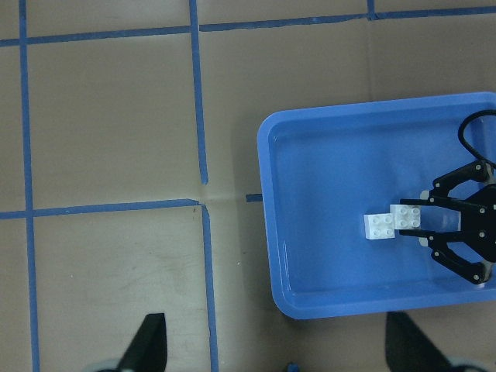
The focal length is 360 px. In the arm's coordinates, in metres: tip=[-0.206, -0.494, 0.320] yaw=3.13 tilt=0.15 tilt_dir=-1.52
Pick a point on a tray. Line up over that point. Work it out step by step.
Tray: pixel (268, 232)
Where the gripper would land: (261, 239)
Offset right in the picture ≈ 0.008 m
Offset up in the picture ≈ 0.012 m
Picture right, in the arm's axes = (cos(yaw), sin(yaw)) = (cos(3.13), sin(3.13)) = (-1.000, 0.012)
Picture up, in the arm's axes = (-sin(yaw), cos(yaw)) = (-0.012, -1.000)
Move = offset right · picture right + offset up · picture up = 0.008 · (-1.000, 0.012) + 0.012 · (-0.012, -1.000) = (-0.008, -0.012) m
Target = tip + move = (-0.206, -0.494) + (-0.008, -0.012) = (-0.214, -0.506) m
Length of the move = √((-0.008)² + (-0.012)²) = 0.014 m
Lined up before moving (within 0.02 m)? 0.014 < 0.02, so yes
